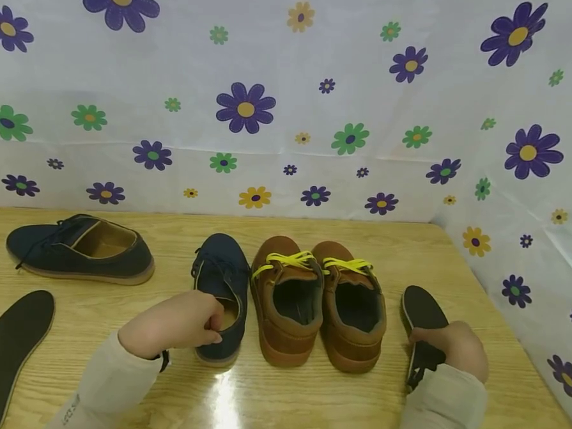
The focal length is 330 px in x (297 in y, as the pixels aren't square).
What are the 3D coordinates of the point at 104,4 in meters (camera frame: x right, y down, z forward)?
(-0.239, -0.308, 0.411)

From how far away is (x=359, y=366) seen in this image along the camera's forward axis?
479 mm

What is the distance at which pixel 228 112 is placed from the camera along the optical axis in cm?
54.1

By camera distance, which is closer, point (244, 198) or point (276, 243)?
point (276, 243)

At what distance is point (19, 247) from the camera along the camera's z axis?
0.51 metres

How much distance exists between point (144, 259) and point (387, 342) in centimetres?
43.6

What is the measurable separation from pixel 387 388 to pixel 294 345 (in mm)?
167

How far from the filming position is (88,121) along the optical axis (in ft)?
1.71

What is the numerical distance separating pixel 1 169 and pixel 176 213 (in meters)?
0.33

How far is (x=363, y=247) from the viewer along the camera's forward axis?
2.326 feet

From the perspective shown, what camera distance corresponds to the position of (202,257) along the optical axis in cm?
52.3

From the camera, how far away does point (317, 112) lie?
0.57 meters

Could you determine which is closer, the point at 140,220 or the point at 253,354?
the point at 253,354

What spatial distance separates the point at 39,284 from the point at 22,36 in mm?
411

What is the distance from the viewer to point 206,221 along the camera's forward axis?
2.264 feet

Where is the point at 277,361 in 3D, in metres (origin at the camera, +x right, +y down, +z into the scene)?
(-0.013, 0.235, 0.474)

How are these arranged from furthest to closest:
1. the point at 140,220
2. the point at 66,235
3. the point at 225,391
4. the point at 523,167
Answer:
the point at 140,220 → the point at 523,167 → the point at 66,235 → the point at 225,391

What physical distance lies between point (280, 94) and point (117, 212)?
1.431 ft

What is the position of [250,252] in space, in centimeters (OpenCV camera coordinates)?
(-7.0, 8.1, 63.1)

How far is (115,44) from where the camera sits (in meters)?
0.45

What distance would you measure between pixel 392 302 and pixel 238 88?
48.7 centimetres

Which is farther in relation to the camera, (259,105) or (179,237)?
(179,237)

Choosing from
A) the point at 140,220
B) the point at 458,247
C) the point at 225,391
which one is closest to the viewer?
the point at 225,391
